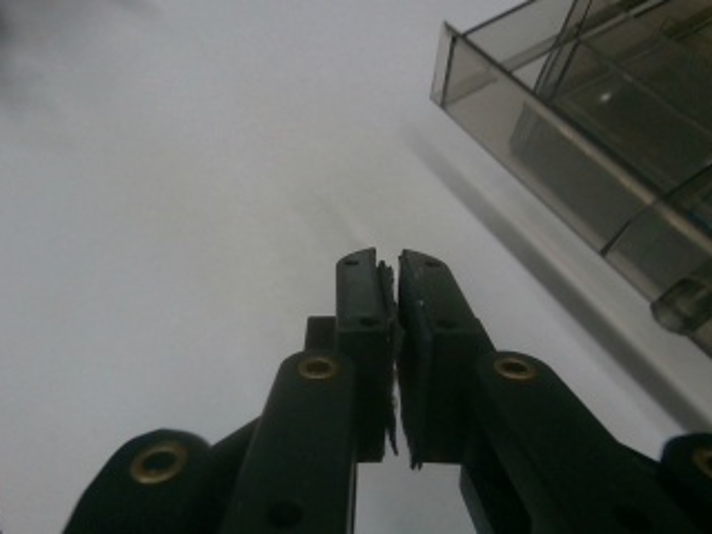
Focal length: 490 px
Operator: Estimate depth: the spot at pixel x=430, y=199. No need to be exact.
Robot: 0.24 m
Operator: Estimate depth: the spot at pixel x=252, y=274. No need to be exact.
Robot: 0.21 m
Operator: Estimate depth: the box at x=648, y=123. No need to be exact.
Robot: 0.19 m
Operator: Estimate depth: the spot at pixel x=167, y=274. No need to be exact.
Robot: 0.21 m
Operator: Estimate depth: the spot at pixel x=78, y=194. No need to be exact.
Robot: 0.23 m
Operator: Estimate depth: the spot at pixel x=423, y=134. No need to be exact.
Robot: 0.26 m
